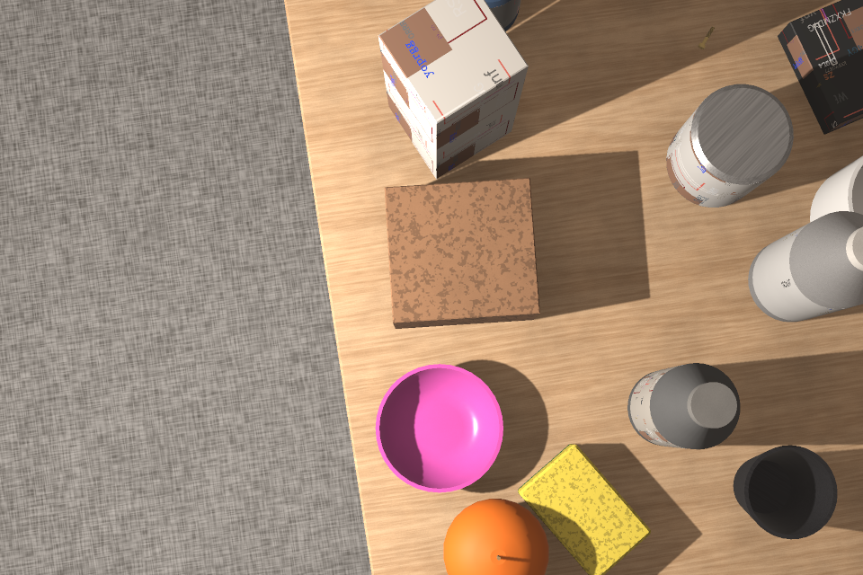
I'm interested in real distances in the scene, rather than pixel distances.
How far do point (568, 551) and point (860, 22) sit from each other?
0.471 metres

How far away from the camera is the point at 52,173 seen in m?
1.956

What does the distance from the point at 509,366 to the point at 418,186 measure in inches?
6.45

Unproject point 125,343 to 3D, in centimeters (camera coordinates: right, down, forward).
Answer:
(-45.7, 8.4, 193.0)

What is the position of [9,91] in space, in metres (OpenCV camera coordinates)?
(-0.643, -0.299, 1.970)

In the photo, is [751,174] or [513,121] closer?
[751,174]

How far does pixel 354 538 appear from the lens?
1.899m

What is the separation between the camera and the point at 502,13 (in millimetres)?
994

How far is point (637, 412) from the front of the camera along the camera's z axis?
97.0 cm

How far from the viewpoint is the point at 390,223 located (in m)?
0.971

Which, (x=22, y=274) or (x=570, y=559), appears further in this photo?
(x=22, y=274)

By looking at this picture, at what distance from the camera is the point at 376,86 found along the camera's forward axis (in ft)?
3.437

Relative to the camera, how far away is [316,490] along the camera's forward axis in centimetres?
190.6

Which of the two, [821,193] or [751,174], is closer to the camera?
[751,174]

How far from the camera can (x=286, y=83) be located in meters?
1.970

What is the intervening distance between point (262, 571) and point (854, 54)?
1.214 m

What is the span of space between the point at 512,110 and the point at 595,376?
223mm

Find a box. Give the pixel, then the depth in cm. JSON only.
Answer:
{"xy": [452, 80], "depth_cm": 84.8}
